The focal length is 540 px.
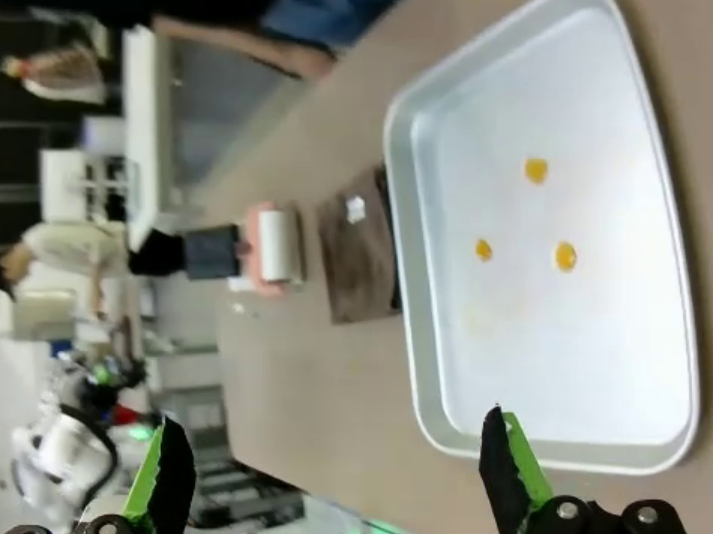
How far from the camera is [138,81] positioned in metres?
2.108

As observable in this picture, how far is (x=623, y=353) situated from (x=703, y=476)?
4.32 inches

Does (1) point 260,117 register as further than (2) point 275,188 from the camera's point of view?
Yes

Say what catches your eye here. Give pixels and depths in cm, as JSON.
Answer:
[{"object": "tray", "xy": [586, 332], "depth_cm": 39.5}]

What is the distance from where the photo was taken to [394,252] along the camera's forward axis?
1.958ft

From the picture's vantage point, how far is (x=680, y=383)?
0.322m

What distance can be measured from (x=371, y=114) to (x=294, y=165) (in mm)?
220

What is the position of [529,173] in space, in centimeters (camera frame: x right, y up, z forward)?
(14.5, 7.8, 43.9)

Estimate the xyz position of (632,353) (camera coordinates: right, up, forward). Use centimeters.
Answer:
(20.0, -6.2, 35.9)

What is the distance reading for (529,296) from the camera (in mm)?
445

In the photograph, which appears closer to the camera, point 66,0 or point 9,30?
point 66,0

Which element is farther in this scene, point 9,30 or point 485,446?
point 9,30

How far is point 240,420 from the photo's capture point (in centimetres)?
109.0

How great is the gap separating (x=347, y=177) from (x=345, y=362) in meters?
0.240

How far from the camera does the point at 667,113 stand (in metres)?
0.323

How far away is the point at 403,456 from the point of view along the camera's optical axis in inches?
23.87

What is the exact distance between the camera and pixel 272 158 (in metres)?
0.897

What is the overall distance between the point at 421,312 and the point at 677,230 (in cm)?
28.6
